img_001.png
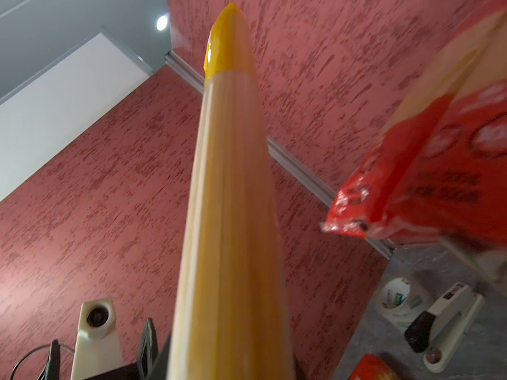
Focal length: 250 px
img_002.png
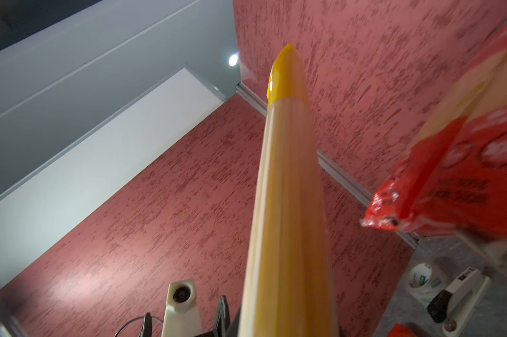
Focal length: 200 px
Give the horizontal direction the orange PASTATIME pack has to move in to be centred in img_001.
left
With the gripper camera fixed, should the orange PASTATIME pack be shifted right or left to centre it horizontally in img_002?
left
